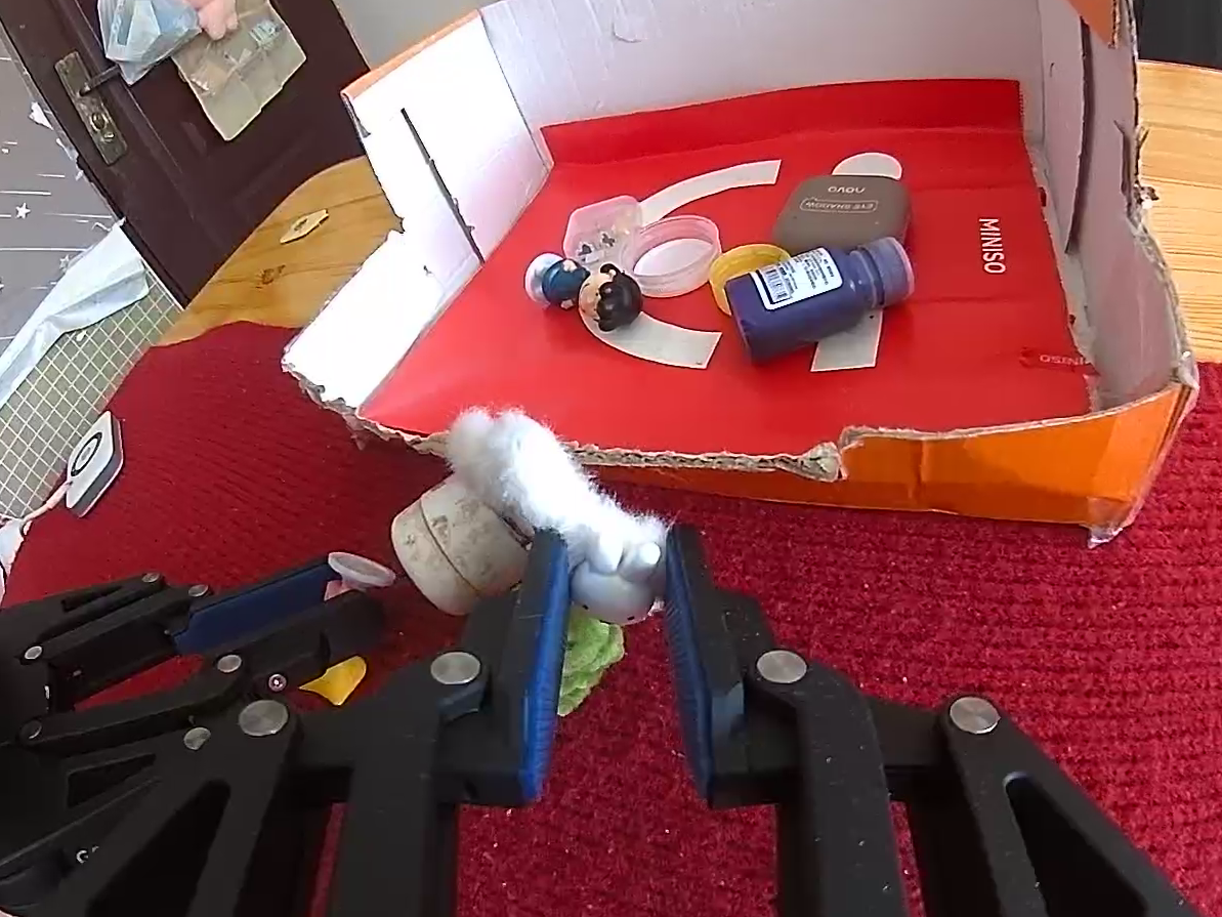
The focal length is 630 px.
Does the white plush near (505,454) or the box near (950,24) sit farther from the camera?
The box.
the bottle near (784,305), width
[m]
0.026 m.
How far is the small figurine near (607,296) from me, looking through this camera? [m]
0.225 m.
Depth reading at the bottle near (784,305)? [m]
0.182 m.
